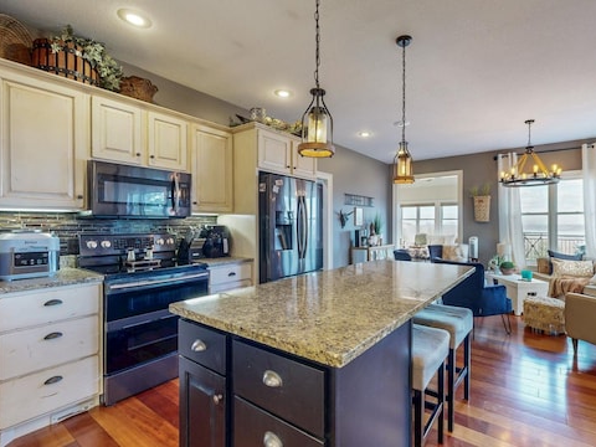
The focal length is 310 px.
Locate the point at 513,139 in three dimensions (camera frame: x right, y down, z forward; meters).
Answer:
(3.49, -1.35, 4.65)

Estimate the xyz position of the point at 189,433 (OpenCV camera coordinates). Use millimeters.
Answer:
(-432, 862, 1344)

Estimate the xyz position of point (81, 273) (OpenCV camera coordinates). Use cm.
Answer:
(-148, 35, 237)

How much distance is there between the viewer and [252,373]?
106cm

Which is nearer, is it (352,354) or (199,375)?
(352,354)

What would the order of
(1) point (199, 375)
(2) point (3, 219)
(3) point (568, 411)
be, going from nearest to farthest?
(1) point (199, 375), (3) point (568, 411), (2) point (3, 219)

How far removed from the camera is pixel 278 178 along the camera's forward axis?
3272 mm

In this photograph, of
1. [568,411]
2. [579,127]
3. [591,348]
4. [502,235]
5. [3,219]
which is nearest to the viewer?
[568,411]

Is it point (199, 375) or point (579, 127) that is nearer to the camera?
point (199, 375)

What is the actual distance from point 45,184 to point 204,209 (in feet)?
3.79

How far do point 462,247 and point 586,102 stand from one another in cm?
287

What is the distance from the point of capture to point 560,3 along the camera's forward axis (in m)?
1.74

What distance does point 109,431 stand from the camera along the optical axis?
207 centimetres

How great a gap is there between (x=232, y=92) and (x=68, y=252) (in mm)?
2048

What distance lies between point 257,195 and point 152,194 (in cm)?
89

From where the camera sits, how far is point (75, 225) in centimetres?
265

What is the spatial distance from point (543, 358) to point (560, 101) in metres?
2.73

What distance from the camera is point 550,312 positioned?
3079 mm

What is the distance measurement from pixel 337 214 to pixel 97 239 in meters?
3.49

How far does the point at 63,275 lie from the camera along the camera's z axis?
2331 mm

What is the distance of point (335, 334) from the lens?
952 mm

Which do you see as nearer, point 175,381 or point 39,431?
point 39,431

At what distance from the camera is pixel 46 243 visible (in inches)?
89.9
